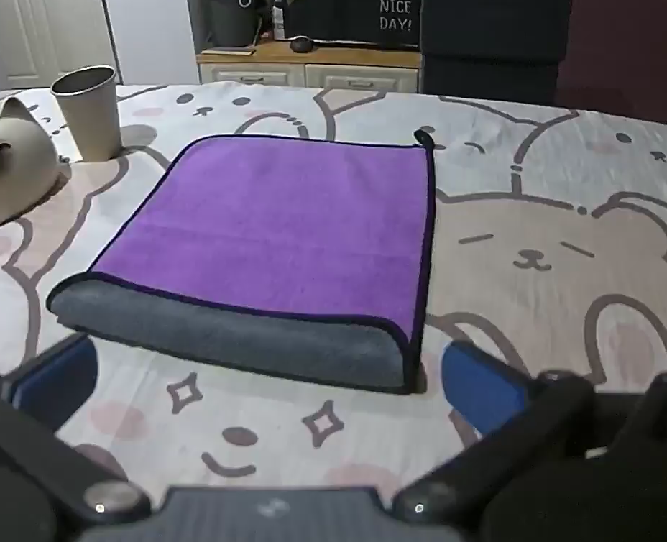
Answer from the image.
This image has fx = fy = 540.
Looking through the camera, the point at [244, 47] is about 2.3 m away.
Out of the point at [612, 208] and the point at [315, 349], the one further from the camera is the point at [612, 208].
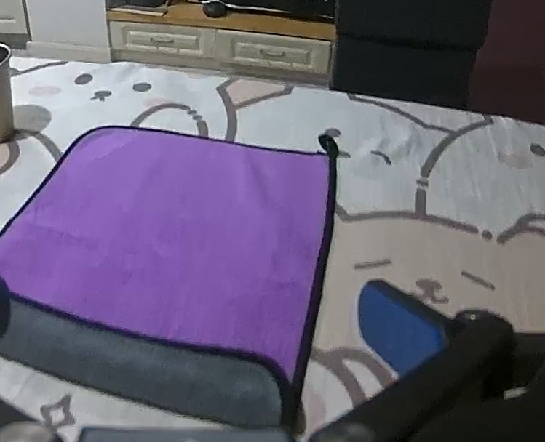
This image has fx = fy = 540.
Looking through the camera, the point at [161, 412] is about 0.4 m away.
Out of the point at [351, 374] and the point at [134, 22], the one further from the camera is the point at [134, 22].
